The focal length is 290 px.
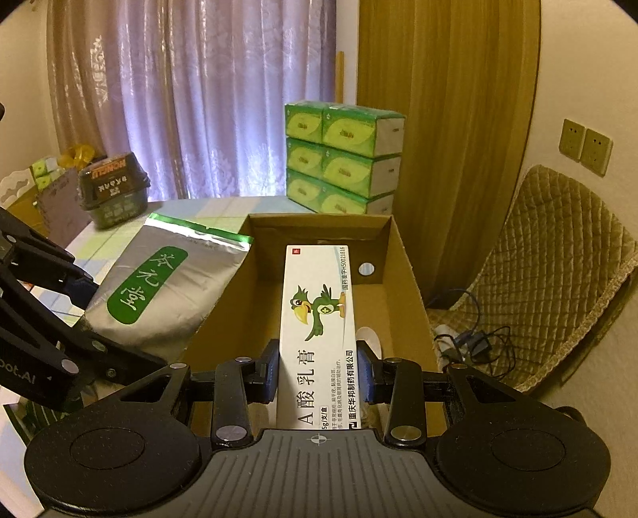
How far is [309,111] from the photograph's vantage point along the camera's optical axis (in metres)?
0.556

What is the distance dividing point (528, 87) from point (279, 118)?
45.72 inches

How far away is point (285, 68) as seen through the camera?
47.10 inches

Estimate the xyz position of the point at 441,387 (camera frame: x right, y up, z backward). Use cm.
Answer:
(3.9, -3.5, -8.4)

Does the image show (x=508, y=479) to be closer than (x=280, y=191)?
Yes

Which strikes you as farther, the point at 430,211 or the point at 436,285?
the point at 436,285

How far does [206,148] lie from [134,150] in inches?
17.60

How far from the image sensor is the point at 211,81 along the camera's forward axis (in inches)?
47.84

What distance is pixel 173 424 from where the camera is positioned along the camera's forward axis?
0.054 meters

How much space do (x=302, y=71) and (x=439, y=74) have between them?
2.954ft

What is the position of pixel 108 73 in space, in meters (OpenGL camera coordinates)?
(-1.172, 1.140, -1.077)

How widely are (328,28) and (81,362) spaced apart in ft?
5.056

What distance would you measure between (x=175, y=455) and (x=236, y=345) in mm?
330

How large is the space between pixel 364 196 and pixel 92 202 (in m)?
0.659

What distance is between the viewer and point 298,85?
124.5 cm

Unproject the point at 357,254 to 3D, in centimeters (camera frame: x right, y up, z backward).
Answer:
(6.2, 3.3, -45.0)

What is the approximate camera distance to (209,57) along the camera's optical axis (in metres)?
1.131

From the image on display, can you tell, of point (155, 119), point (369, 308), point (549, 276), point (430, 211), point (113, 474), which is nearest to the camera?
point (113, 474)

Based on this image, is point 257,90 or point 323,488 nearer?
point 323,488

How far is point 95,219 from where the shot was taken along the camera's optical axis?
624 millimetres

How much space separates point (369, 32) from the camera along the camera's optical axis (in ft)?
1.628

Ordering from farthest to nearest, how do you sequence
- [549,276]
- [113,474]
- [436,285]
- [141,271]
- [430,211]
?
[436,285] → [430,211] → [549,276] → [141,271] → [113,474]

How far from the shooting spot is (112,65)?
1.050 metres
